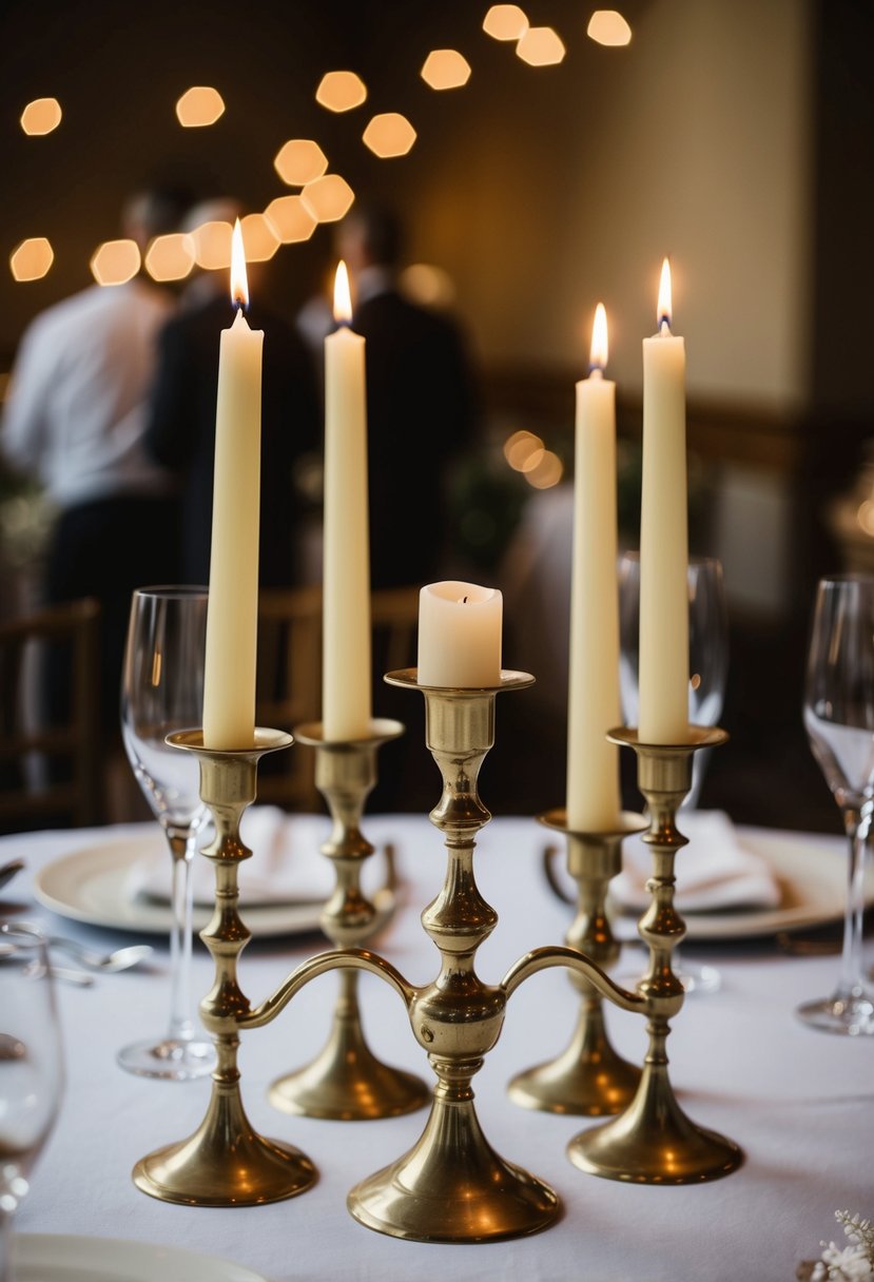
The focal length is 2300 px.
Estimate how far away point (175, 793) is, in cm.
120.0
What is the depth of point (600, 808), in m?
1.098
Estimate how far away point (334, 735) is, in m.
1.131
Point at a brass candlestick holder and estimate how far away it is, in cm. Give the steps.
Pixel: (451, 1012)
Opposite edges: (447, 1239), (459, 693)
Apparent size = √((459 - 447)² + (1239 - 693)²) = 546 px
Actual size ≈ 23.1 cm
Distance = focal length · actual size / apparent size = 2300 · 23.1 / 546 = 97.3 cm
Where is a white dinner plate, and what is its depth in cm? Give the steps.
Pixel: (120, 910)
Opposite edges: (36, 874), (318, 924)
Apparent size = √((318 - 36)² + (924 - 874)²) = 286 px
Actual size ≈ 17.1 cm
Distance = focal length · actual size / apparent size = 2300 · 17.1 / 286 = 137.5 cm
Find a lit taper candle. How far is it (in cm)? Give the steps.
Pixel: (235, 527)
Opposite edges: (227, 746), (238, 219)
Apparent size = √((238 - 227)² + (746 - 219)²) = 527 px
Actual size ≈ 22.6 cm
Distance = focal length · actual size / apparent size = 2300 · 22.6 / 527 = 98.6 cm
